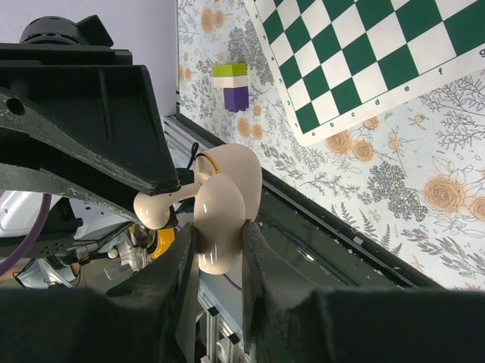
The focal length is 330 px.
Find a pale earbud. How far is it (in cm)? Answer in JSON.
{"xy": [220, 208], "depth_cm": 13.1}
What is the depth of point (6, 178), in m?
0.173
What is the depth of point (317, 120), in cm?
47.5
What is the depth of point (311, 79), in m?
0.463
